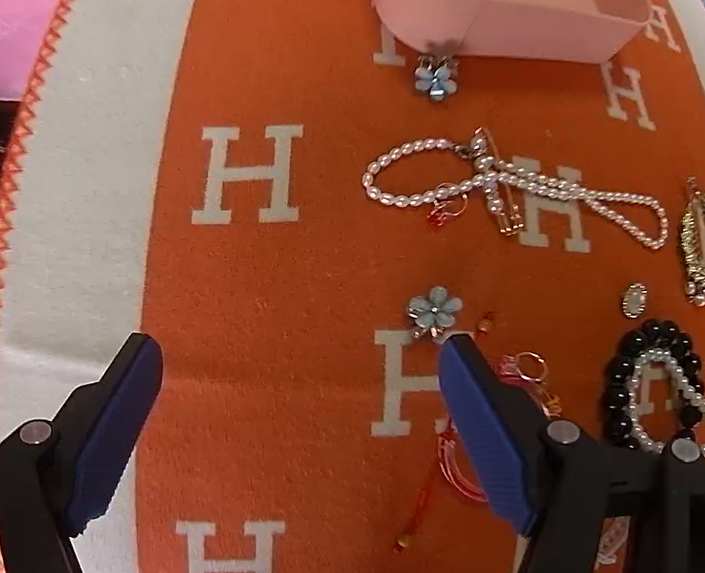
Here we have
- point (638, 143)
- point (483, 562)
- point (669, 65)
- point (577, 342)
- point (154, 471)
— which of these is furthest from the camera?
point (669, 65)

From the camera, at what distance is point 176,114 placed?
186 millimetres

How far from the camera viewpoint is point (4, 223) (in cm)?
16.3

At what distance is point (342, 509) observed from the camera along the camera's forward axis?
17.9cm

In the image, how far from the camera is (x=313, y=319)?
0.614 ft

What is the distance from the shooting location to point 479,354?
11.1 cm

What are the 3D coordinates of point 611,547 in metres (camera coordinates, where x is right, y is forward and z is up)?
(0.146, 0.198, -0.151)

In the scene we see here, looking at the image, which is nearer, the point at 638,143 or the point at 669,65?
the point at 638,143

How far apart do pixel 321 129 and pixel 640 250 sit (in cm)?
18.8

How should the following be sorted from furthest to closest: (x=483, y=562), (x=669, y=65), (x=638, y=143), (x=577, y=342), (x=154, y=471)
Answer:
(x=669, y=65), (x=638, y=143), (x=577, y=342), (x=483, y=562), (x=154, y=471)

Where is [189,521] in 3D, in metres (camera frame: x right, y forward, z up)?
(-0.063, 0.166, -0.100)

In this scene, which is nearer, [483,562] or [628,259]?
[483,562]

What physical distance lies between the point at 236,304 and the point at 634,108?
0.265 m

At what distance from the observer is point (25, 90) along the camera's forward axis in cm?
17.1

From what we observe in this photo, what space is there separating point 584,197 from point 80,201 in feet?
0.804

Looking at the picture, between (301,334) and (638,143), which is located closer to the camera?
(301,334)

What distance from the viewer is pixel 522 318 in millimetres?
205

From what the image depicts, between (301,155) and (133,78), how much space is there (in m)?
0.091

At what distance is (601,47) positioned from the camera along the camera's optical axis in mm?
220

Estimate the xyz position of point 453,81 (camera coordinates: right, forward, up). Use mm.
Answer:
(51, 203, 96)

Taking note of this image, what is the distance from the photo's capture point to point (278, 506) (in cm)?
17.4

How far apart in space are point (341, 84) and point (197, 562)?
8.95 inches

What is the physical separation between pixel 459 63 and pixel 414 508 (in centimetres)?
21.6
